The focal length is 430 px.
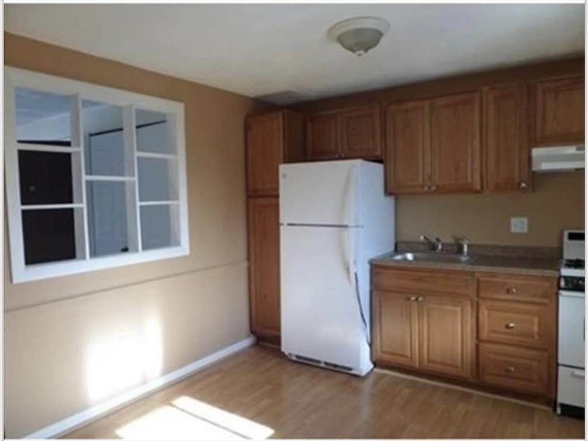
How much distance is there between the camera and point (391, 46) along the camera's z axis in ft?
8.75

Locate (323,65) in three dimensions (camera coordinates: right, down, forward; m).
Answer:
(0.21, -1.10, 3.03)

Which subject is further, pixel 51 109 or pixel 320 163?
pixel 51 109

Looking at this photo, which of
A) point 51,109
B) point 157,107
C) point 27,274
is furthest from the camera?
point 51,109

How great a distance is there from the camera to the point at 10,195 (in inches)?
92.5

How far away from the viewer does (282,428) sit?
256 cm

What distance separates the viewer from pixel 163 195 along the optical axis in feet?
13.1

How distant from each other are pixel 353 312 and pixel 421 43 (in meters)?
1.91

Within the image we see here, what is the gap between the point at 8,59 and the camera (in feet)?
7.73

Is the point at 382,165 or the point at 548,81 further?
the point at 382,165

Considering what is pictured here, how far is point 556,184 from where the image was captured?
10.1 feet

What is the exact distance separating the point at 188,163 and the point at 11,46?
1.34m

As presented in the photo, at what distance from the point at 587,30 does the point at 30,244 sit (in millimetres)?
3618

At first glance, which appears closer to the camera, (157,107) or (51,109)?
(157,107)

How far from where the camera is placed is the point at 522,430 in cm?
248

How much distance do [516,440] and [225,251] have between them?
2.48 metres

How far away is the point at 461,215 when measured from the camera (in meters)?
3.45

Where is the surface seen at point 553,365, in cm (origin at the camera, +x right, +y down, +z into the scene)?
(162, 91, 267)

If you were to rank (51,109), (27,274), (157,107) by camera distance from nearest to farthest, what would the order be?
(27,274) < (157,107) < (51,109)

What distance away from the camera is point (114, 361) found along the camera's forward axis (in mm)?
2850

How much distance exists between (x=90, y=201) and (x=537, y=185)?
13.9 ft

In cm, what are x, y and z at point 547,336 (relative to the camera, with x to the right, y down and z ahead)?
(160, 73, 269)

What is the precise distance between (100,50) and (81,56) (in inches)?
5.4
